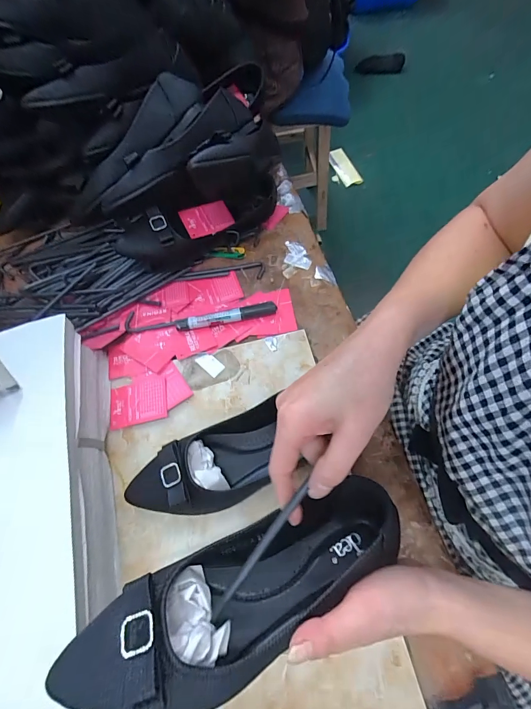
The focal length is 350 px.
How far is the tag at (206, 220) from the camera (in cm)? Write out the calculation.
Opposite edges: (183, 226), (231, 214)
Physical size parallel to the image plane ≈ 7.4 cm
Size in the image = sqrt((231 - 183)^2 + (226 - 214)^2) = 49 px
Depth = focal length * physical size / size in the image = 350 * 7.4 / 49 = 52.9 cm
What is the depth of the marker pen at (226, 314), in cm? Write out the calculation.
Opposite edges: (175, 327), (277, 307)
Physical size parallel to the image plane ≈ 14.0 cm
Size in the image = sqrt((277 - 175)^2 + (327 - 307)^2) = 104 px
Depth = focal length * physical size / size in the image = 350 * 14.0 / 104 = 47.1 cm
